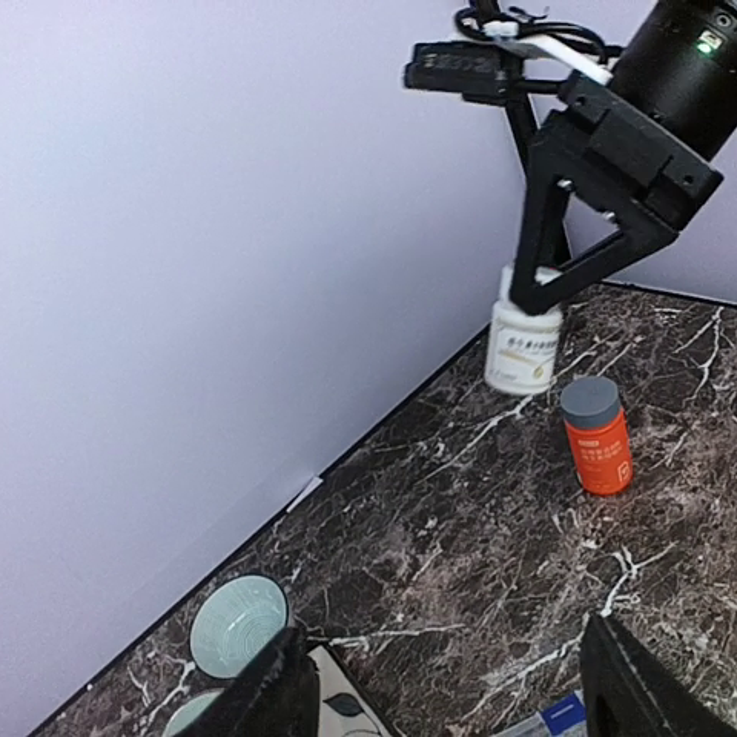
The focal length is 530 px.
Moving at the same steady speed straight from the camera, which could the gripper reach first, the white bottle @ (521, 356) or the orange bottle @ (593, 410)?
the white bottle

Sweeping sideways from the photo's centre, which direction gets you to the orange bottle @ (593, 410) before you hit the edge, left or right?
right

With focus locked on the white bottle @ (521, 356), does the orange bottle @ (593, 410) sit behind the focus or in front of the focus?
behind the focus

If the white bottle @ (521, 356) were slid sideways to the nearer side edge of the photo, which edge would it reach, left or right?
right

